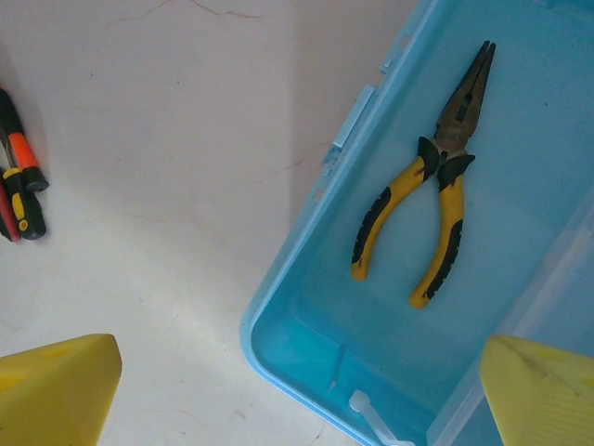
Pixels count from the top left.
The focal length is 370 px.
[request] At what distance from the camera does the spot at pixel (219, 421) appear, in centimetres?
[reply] 27 cm
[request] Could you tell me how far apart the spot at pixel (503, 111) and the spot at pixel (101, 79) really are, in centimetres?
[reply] 29 cm
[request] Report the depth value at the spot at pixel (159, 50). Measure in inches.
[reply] 11 in
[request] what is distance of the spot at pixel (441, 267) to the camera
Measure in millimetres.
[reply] 216 mm
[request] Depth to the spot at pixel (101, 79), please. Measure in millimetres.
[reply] 285 mm
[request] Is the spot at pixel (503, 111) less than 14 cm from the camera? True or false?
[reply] false
